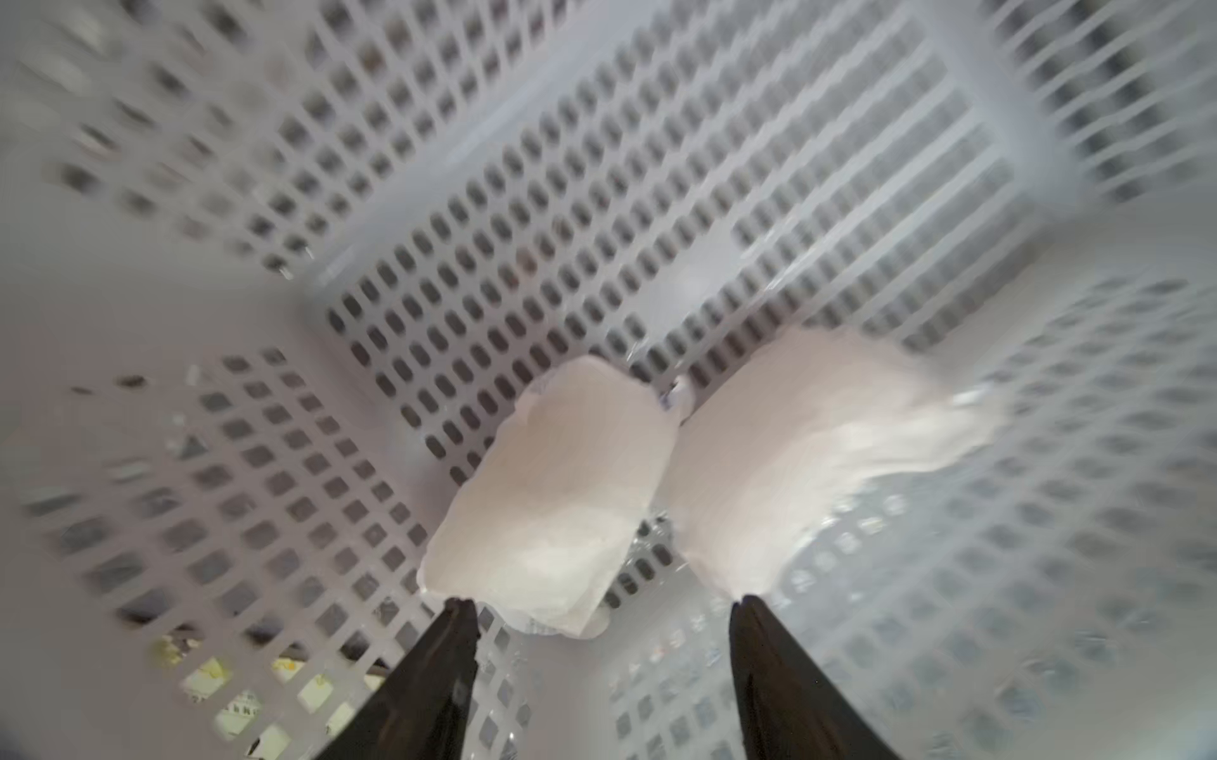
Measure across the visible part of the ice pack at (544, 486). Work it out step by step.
True span ~ 5.9 cm
Edges: (481, 462), (641, 523)
Span in the image = sqrt((641 - 481)**2 + (523 - 462)**2) = 171 px
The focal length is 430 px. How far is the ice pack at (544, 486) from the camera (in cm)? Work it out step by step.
Depth = focal length * true span / span in the image = 430 * 5.9 / 171 = 14.8 cm
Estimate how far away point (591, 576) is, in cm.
14.8
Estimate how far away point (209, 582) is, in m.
0.11
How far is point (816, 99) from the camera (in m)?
0.17
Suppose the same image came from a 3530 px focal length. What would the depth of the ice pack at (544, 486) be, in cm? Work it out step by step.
Depth = focal length * true span / span in the image = 3530 * 5.9 / 171 = 121.8 cm
